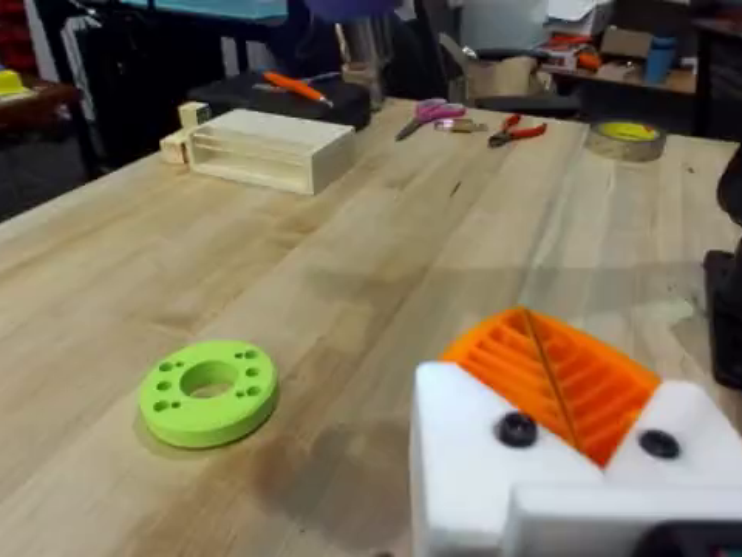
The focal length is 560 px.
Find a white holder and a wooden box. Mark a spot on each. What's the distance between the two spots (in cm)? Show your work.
White holder: pixel (472, 466), depth: about 10.4 cm
Wooden box: pixel (263, 147), depth: about 68.4 cm
Difference in the image plane: about 26.1 cm
Depth difference = 68.4 - 10.4 = 58.0 cm
Total distance = sqrt(difference in the image plane^2 + depth difference^2) = sqrt(26.1^2 + 58.0^2) = 63.6 cm
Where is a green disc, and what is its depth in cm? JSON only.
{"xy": [211, 392], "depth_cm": 39.1}
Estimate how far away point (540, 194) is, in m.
0.681
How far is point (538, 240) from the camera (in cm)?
58.5
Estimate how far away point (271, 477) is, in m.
0.337
